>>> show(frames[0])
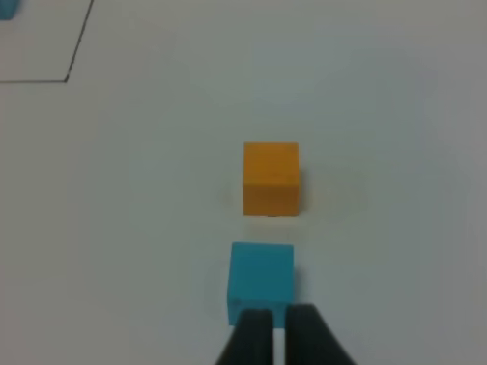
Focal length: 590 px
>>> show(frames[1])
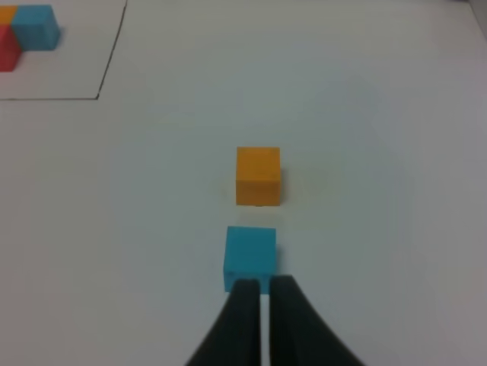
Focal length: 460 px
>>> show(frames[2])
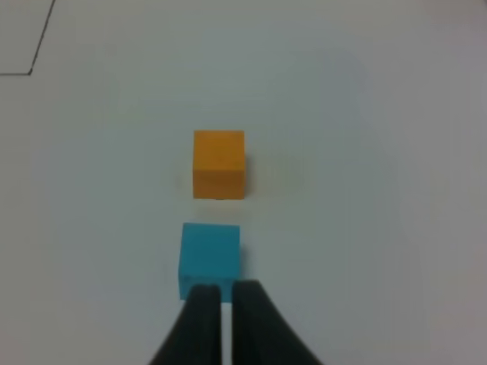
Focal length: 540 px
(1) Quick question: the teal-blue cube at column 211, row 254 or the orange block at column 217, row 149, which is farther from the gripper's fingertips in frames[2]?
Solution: The orange block
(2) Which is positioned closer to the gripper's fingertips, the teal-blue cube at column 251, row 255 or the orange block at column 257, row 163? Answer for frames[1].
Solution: The teal-blue cube
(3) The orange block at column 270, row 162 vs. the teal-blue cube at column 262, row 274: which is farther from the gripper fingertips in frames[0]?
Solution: The orange block
